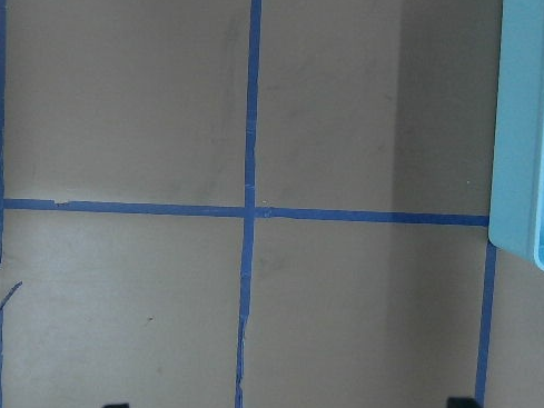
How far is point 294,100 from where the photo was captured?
0.502m

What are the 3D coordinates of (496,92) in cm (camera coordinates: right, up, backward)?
(21.6, 10.7, -50.8)

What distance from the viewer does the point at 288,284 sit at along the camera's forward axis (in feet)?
1.676

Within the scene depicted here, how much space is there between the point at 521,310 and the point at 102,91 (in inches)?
18.35

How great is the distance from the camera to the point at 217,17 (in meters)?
0.496

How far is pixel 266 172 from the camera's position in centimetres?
50.5

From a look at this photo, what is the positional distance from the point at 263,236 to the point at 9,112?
0.904 feet

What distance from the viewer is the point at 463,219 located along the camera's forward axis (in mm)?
513

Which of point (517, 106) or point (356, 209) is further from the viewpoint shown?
point (356, 209)

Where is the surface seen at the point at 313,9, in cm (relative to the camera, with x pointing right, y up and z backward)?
(3.9, 18.5, -49.8)

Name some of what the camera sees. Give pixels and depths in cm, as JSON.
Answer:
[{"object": "turquoise bin", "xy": [523, 125], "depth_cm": 44.6}]

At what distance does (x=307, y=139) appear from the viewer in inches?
19.87

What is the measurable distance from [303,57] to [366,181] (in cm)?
13.5

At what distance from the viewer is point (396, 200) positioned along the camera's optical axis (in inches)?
20.08

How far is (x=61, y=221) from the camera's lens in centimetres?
50.1

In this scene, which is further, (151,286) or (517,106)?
(151,286)

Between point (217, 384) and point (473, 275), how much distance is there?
278mm
